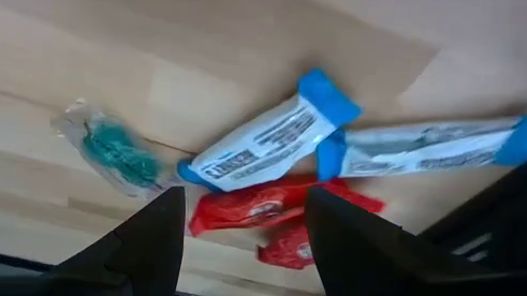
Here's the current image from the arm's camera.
### With respect to the teal twist near (116, 148), is the blue-and-white bar near (271, 143) on the right or the left as seen in the photo?
Right

### Would moving the gripper ahead by 3.2 inches leave its fingertips short of the blue-and-white bar near (271, 143)? (yes/no)
No

